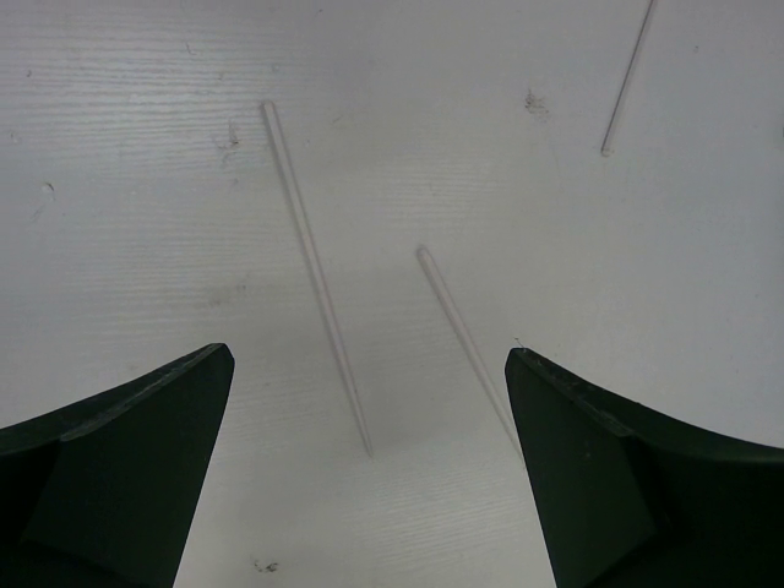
Question: Would sliding the long stick located at (316,276) a little rightward in the image bring it nearer to the short stick located at (463,337)?
Answer: yes

Question: If the long stick located at (316,276) is struck on the side facing away from the short stick located at (463,337), which way does it get knocked from the camera's view, right or left?
Answer: right

